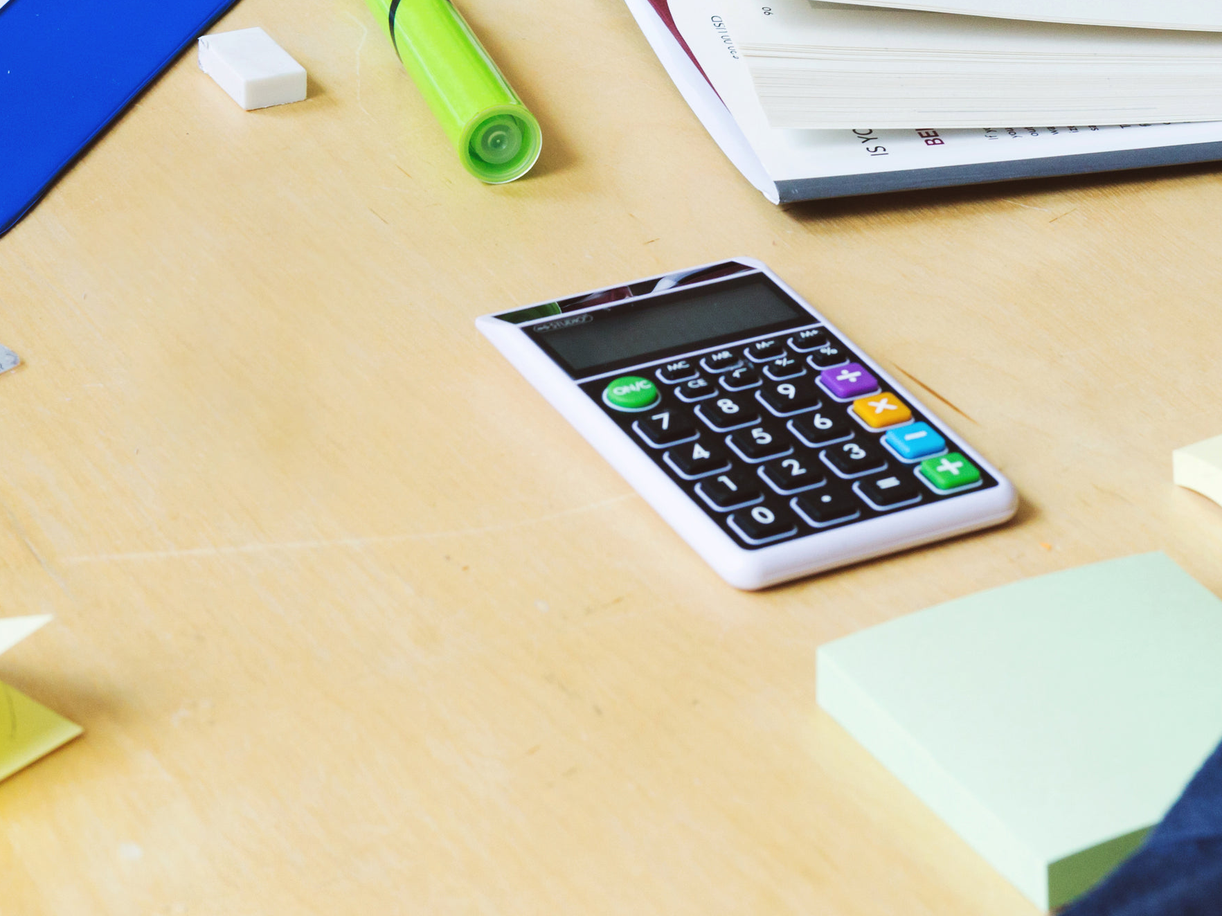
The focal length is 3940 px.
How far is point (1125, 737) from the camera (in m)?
0.642
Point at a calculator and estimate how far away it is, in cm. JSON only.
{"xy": [750, 421], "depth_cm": 71.4}
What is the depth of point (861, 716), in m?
0.650
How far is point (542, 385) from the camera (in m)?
0.722
